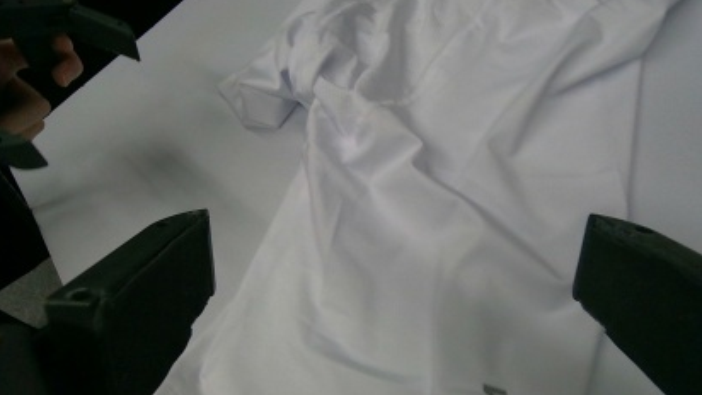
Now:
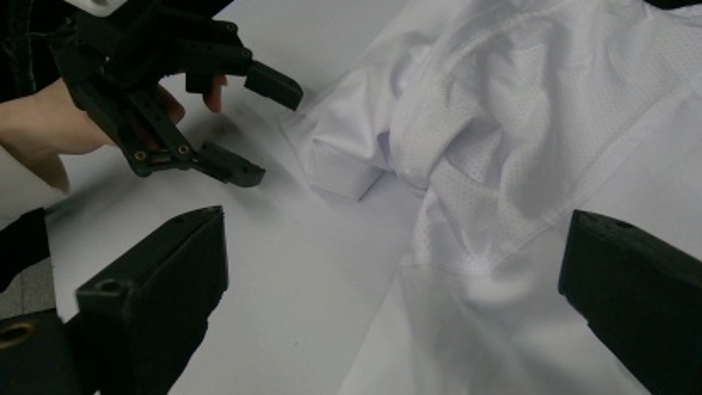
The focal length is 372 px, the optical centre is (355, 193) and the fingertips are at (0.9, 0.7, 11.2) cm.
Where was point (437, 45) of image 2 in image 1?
[318, 11]
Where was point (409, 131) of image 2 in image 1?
[299, 64]
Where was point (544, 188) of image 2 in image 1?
[389, 91]
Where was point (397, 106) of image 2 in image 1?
[292, 52]
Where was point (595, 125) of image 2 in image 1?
[425, 53]
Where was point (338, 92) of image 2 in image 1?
[257, 56]
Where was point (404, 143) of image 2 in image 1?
[296, 72]
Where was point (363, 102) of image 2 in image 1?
[273, 57]
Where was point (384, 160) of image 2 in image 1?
[289, 91]
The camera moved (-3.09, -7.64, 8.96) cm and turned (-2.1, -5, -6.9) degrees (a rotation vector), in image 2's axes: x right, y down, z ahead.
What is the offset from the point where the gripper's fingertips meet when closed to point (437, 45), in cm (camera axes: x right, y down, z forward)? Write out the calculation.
In image 1: (318, 11)
Lens distortion: small
Without the rotation = (318, 11) rotated by (2.1, 5, 6.9) degrees = (373, -7)
Shift in x = 373 - 437 = -64 px
Pixels from centre = 373 - 355 = 18 px
Depth = (focal length * move right - pixels from centre * move ahead) / shift = (372 * (-3.09) - 18 * 8.96) / (-64) = (-1149.48 - 161.28) / (-64) = -1310.76 / (-64) = 20.5 cm
Right of the camera = (x - centre x) * depth / focal length = (437 - 355) * 20.5 / 372 = 4.5 cm
Down from the camera = (y - centre y) * depth / focal length = (45 - 193) * 20.5 / 372 = -8.2 cm
From the fingertips = (right, down, depth) - fingertips = (4.5, -8.2, 20.5) - (0.9, 0.7, 11.2) = (3.6, -8.9, 9.3) cm
Between the fingers? no
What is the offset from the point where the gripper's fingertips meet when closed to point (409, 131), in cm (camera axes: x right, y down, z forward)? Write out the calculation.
In image 1: (299, 64)
Lens distortion: small
Without the rotation = (299, 64) rotated by (2.1, 5, 6.9) degrees = (348, 46)
Shift in y = 46 - 131 = -85 px
Pixels from centre = 46 - 193 = -147 px
Depth = (focal length * move down - pixels from centre * move ahead) / shift = (372 * (-7.64) - (-147) * 8.96) / (-85) = (-2842.08 - (-1317.12)) / (-85) = -1524.96 / (-85) = 17.9 cm
Right of the camera = (x - centre x) * depth / focal length = (409 - 355) * 17.9 / 372 = 2.6 cm
Down from the camera = (y - centre y) * depth / focal length = (131 - 193) * 17.9 / 372 = -3.0 cm
From the fingertips = (right, down, depth) - fingertips = (2.6, -3.0, 17.9) - (0.9, 0.7, 11.2) = (1.7, -3.7, 6.7) cm
Between the fingers? no
